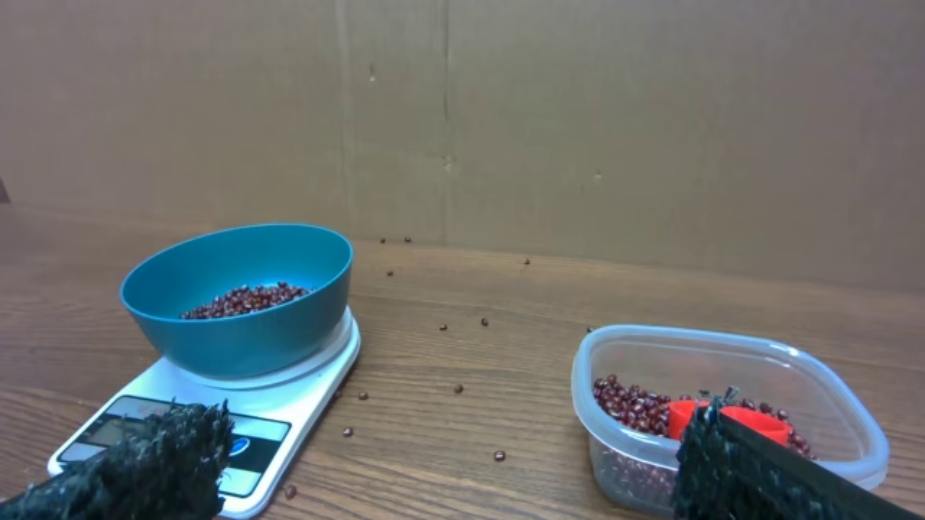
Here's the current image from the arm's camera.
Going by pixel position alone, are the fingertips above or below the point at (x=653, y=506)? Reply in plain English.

The fingertips appear above the point at (x=653, y=506) in the photo.

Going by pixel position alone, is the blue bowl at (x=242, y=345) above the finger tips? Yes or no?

Yes.

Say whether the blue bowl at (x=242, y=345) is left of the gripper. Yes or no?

Yes.

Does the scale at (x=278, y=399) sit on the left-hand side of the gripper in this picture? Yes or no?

Yes.

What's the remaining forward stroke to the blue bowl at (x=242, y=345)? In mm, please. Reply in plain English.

184 millimetres from the fingertips.

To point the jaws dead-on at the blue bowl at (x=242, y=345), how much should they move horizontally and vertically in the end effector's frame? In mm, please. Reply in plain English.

It's 144 millimetres left and 110 millimetres down in the gripper's frame.

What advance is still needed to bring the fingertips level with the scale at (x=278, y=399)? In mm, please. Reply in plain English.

Looks like 195 millimetres.

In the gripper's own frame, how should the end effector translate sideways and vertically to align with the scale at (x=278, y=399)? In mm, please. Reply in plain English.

The in-plane displacement from the gripper axis to the scale at (x=278, y=399) amounts to 133 millimetres left and 165 millimetres down.

